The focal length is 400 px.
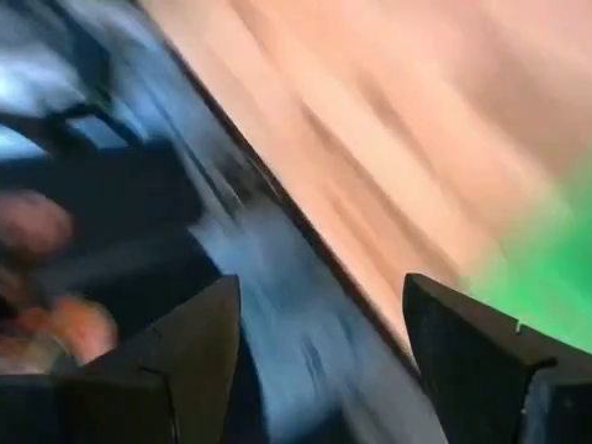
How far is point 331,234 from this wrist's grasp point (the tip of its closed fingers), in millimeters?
266

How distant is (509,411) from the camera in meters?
0.063

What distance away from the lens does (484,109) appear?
23.4 cm

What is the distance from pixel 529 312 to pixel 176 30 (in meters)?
0.531

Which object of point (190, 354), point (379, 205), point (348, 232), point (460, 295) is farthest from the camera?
point (348, 232)

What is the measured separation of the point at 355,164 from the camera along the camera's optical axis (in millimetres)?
329

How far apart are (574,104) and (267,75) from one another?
277 millimetres

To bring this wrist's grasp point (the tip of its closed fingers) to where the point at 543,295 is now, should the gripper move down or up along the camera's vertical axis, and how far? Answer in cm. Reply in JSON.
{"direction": "down", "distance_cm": 2.4}

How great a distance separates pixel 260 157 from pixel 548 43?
287 mm

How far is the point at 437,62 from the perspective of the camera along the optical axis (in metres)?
0.250

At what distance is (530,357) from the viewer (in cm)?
6.2

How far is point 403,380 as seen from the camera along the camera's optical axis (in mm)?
341

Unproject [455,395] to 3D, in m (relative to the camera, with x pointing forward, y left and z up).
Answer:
(0.080, -0.032, -0.035)

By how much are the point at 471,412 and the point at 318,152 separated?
0.305 metres

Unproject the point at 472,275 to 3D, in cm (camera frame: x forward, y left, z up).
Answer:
(26.7, -11.8, -3.6)

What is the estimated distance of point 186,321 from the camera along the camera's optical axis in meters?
0.076

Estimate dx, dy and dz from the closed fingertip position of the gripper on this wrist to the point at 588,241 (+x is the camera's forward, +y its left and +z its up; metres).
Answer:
(0.095, -0.141, 0.009)

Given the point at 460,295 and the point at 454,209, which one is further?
the point at 454,209

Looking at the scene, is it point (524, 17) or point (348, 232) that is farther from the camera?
point (348, 232)

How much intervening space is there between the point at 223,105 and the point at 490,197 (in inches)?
13.36

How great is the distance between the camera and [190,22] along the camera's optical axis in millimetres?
502

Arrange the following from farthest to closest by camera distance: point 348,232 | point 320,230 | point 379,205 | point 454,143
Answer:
point 320,230 > point 348,232 > point 379,205 > point 454,143

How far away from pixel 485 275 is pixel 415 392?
13.4cm

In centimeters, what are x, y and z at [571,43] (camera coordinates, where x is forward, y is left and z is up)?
(19.3, -13.3, 8.6)

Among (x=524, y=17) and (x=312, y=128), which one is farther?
(x=312, y=128)

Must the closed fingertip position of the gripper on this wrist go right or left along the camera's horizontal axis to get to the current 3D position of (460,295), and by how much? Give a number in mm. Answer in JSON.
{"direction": "right", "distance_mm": 28}

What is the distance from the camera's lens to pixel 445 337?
0.270 feet
